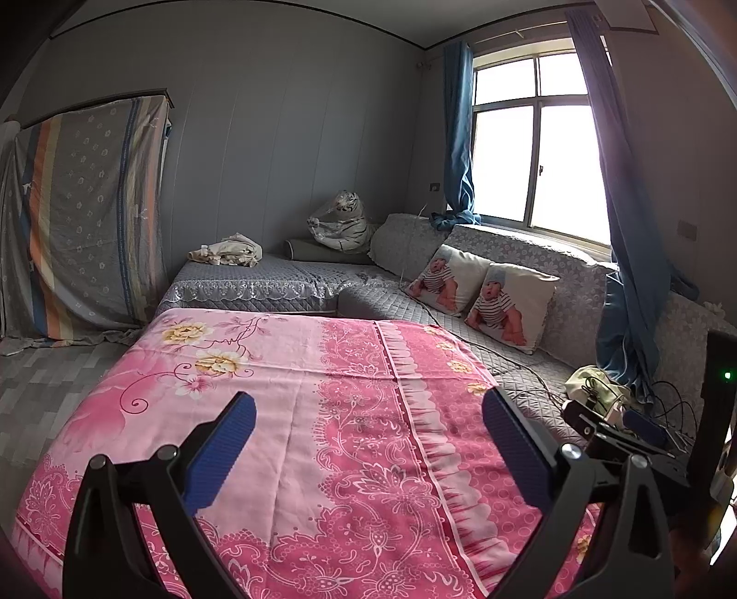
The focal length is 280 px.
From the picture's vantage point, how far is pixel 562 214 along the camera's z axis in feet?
4.857

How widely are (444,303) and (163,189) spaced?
2.216 meters

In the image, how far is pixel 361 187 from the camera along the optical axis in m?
2.434

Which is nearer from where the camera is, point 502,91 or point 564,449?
point 564,449

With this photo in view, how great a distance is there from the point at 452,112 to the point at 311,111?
1178 millimetres

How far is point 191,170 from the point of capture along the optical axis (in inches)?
66.86

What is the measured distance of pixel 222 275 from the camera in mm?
1394

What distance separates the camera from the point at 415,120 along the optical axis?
239.9cm

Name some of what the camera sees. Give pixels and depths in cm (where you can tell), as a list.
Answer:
- pink flowered cloth (295,396): 39.3 cm
- striped covered cabinet (83,216)

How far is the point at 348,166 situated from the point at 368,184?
26.5 cm

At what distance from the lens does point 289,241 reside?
6.991ft

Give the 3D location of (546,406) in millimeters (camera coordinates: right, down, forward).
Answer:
(494, 259, 647)

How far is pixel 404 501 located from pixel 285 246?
221.7cm

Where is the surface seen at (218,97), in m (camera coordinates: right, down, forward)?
(-1.216, -1.743, 1.547)

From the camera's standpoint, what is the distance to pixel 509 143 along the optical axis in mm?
1729

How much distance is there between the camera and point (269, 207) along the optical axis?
2.129 meters

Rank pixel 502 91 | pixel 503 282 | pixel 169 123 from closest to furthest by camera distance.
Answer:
1. pixel 503 282
2. pixel 169 123
3. pixel 502 91

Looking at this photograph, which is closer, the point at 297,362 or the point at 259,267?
the point at 297,362
